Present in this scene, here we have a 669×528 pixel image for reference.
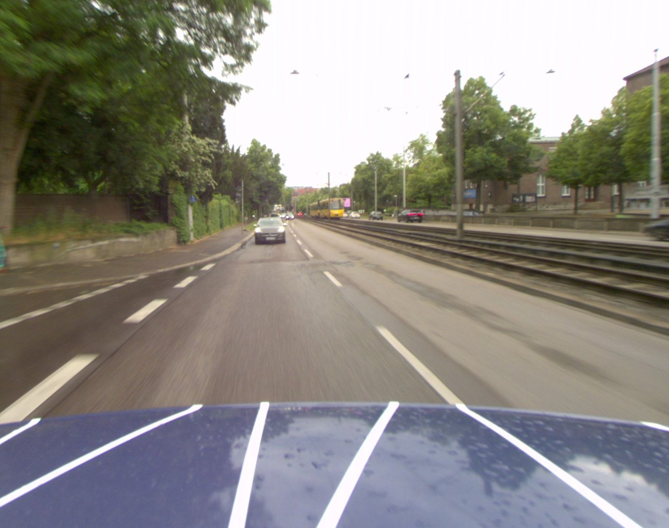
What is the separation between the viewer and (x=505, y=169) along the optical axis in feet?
137

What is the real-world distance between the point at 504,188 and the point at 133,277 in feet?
158

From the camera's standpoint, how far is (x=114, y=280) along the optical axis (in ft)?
31.6

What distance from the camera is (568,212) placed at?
5081 centimetres

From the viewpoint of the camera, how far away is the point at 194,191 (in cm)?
1974

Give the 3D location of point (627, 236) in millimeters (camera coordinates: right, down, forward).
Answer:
(16368, -1872, 25518)

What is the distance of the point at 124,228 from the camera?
561 inches

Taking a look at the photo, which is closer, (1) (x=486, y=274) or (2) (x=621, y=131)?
(1) (x=486, y=274)

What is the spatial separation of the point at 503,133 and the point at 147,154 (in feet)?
133

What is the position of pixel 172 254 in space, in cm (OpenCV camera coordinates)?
(-690, -35, 1518)

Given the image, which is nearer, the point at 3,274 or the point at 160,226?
the point at 3,274

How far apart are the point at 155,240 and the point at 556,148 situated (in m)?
50.4

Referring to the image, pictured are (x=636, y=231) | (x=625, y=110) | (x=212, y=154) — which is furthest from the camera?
(x=625, y=110)

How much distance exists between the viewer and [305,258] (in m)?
15.2

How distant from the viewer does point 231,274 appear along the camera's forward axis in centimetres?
1098

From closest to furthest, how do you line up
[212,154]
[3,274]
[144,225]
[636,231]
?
[3,274], [144,225], [212,154], [636,231]

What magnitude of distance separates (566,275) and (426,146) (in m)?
62.4

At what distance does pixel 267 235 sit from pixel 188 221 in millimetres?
4423

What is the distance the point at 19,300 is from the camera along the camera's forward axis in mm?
7084

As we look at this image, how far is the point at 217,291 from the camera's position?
8.50m

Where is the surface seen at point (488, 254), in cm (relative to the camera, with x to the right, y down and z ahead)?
(545, -46, 1550)

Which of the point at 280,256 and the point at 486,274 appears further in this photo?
the point at 280,256

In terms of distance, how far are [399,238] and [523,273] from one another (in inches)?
451
